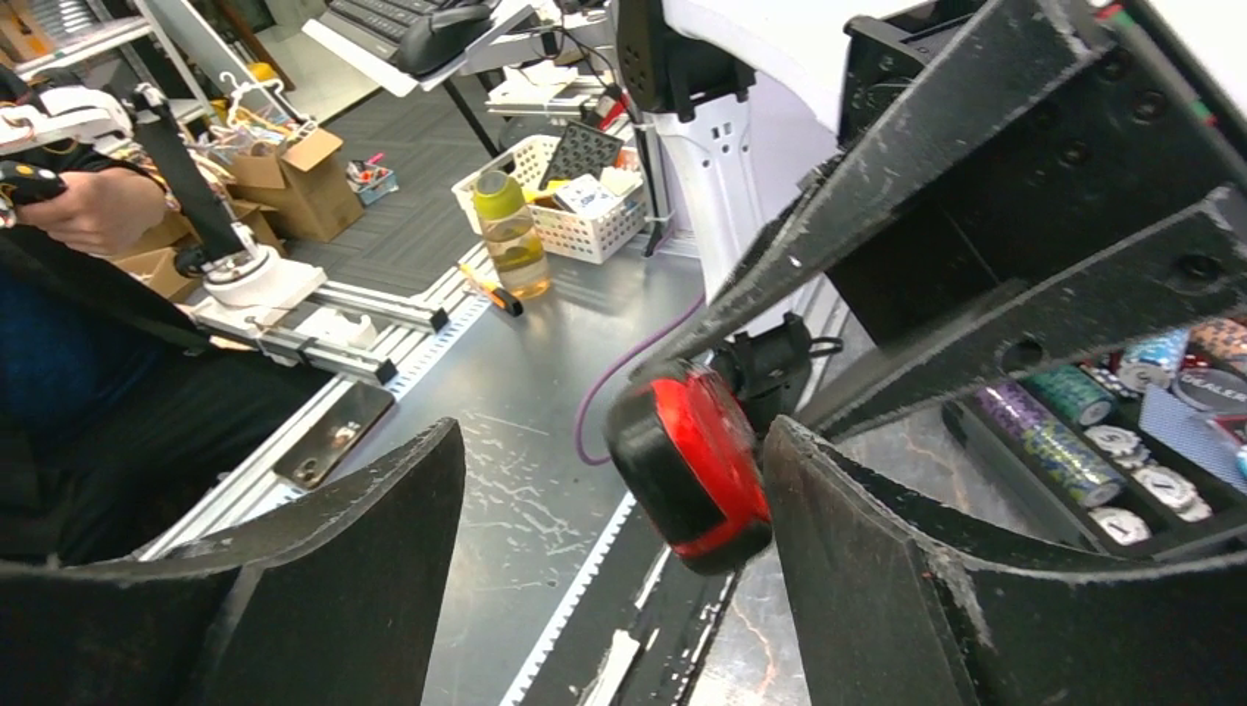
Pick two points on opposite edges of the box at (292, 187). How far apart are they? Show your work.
Actual size ≈ 38.8 cm
Endpoints: (281, 151), (310, 239)
Size in the image = √((310 - 281)² + (239 - 151)²) = 93 px
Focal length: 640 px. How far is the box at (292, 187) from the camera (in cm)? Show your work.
Distance = focal length × actual size / size in the image = 640 × 38.8 / 93 = 267.0 cm
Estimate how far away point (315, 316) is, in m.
0.94
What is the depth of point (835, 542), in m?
0.10
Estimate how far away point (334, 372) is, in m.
0.88
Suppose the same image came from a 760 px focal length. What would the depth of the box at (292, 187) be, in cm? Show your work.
Distance = focal length × actual size / size in the image = 760 × 38.8 / 93 = 317.1 cm
